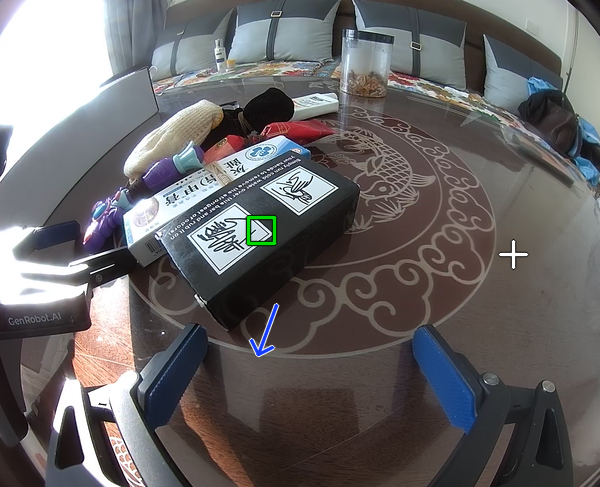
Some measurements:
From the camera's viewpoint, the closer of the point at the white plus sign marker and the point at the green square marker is the point at the green square marker.
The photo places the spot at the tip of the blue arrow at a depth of 0.107 metres.
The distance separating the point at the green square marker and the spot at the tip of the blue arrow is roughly 0.059 metres.
